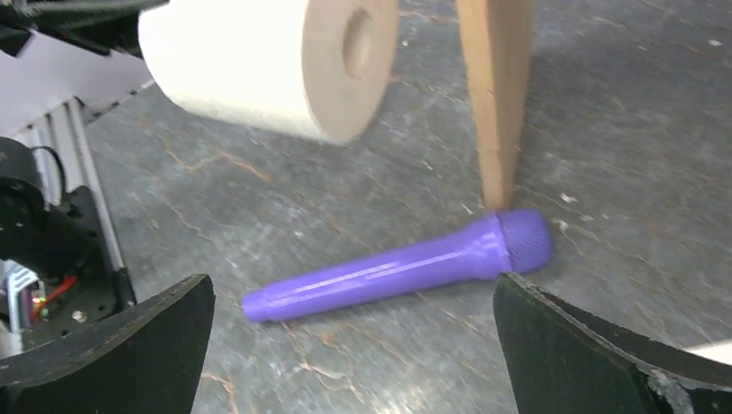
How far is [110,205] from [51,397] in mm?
523

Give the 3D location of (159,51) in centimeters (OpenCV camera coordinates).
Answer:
(-10.5, -7.9, 24.5)

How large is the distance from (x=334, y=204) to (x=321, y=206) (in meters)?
0.013

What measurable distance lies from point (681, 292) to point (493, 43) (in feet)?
0.689

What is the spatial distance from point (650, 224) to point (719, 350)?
0.312 feet

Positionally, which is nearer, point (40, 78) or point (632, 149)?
point (632, 149)

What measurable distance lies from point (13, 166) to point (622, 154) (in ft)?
1.642

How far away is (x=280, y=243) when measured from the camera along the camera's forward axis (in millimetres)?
435

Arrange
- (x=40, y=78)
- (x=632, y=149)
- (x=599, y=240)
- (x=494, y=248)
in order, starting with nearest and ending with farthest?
(x=494, y=248) < (x=599, y=240) < (x=632, y=149) < (x=40, y=78)

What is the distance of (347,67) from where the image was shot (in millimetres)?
251

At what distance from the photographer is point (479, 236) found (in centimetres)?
33.0

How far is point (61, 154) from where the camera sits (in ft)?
2.024

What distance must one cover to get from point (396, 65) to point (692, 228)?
1.051 feet

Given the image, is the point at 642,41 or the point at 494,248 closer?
the point at 494,248

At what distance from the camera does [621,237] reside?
1.143 feet

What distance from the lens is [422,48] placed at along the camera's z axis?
53.2 centimetres

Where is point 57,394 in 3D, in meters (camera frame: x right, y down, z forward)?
(-0.047, 0.029, 0.071)

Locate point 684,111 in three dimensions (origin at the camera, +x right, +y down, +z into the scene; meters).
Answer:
(0.257, -0.077, 0.394)

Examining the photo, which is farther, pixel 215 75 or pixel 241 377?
pixel 241 377

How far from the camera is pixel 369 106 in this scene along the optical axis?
274 mm

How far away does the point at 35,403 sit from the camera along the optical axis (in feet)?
0.216

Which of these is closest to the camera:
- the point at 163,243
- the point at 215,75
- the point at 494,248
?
the point at 215,75

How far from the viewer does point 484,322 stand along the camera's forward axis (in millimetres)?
340
